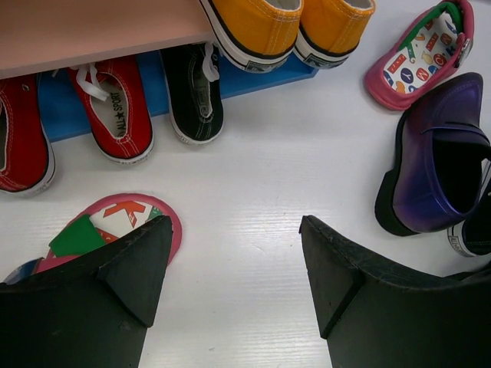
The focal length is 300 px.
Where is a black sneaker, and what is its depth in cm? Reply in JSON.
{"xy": [192, 67], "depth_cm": 33.2}
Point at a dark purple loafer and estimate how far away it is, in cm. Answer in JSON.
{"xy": [428, 193], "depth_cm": 35.3}
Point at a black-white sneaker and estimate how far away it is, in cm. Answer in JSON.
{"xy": [469, 237], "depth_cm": 41.6}
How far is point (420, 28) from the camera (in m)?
0.48
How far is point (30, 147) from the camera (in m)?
0.29
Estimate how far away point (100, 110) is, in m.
0.31
